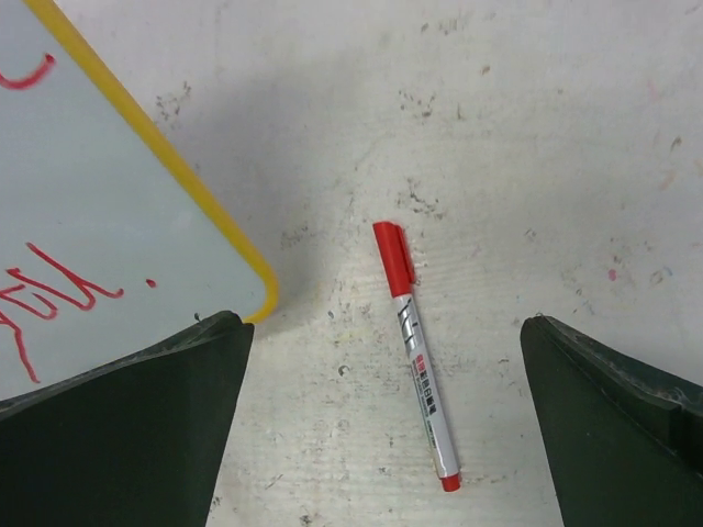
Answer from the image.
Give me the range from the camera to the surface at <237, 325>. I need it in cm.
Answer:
approximately 14.1 centimeters
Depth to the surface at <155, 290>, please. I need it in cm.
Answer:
approximately 23.8 centimeters
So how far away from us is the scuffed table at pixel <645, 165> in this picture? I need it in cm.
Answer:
approximately 22.8 centimeters
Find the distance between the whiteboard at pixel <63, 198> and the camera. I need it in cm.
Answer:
approximately 20.3 centimeters
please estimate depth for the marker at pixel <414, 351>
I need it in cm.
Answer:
approximately 24.5 centimeters
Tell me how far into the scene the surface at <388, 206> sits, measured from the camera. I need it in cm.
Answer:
approximately 26.7 centimeters
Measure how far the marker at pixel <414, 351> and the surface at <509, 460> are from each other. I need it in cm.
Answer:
approximately 7.1 centimeters
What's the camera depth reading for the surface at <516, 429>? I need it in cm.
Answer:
approximately 23.2 centimeters
